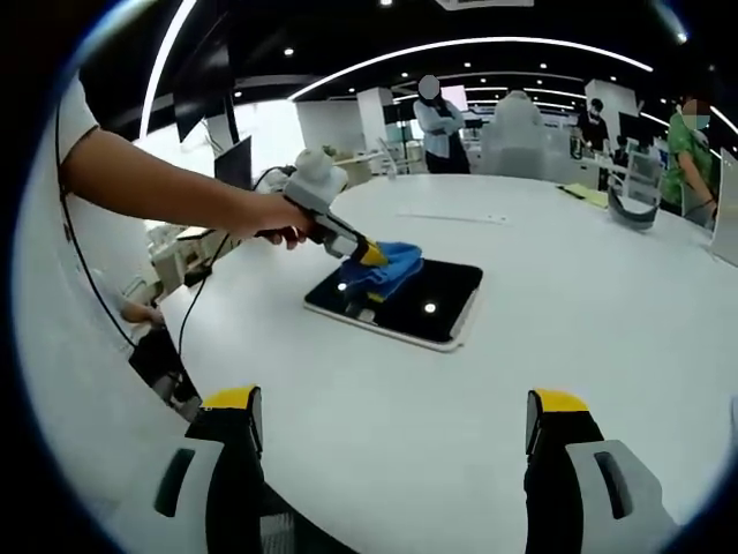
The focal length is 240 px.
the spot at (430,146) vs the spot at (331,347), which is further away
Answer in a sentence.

Of the spot at (430,146) and the spot at (331,347), the one sitting further away is the spot at (430,146).

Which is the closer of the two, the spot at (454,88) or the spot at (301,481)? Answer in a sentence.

Looking at the spot at (454,88) and the spot at (301,481), the camera sits closer to the spot at (301,481).

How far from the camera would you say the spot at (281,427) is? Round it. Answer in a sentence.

Relative to the camera, the spot at (281,427) sits at a depth of 18 centimeters.

